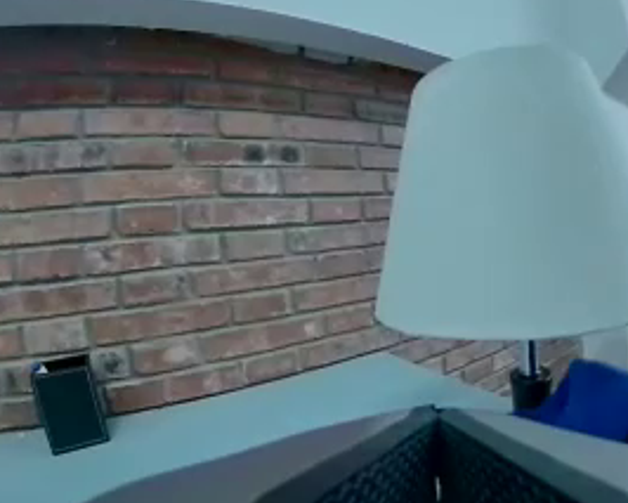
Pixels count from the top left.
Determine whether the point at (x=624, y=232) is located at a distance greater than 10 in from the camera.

no

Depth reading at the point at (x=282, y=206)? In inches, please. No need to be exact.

29

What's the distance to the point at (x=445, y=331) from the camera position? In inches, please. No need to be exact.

7

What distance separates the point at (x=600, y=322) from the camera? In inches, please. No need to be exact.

5

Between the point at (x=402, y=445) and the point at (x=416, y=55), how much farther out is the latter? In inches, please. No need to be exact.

25

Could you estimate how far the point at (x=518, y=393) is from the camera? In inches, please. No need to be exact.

9

